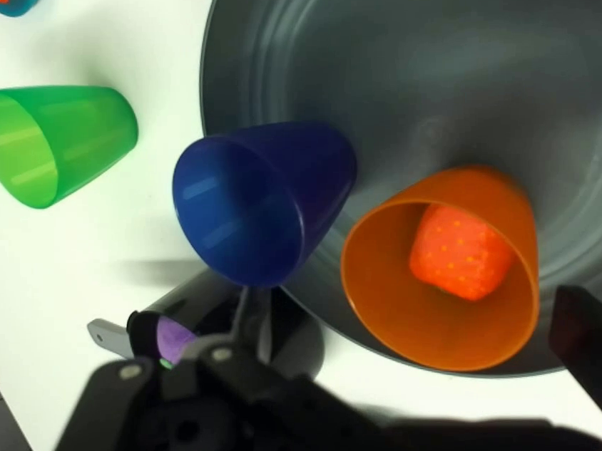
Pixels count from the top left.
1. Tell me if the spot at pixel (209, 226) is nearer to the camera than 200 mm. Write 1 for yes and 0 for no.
0
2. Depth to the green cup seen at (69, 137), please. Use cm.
Close to 32.6 cm.
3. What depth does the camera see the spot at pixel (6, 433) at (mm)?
About 2947 mm from the camera.
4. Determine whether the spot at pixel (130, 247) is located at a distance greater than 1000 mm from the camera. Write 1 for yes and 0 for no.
0
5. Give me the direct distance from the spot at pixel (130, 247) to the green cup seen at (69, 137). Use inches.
About 5.9 in.
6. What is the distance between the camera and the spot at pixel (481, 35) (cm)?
The spot at pixel (481, 35) sits about 23.4 cm away.
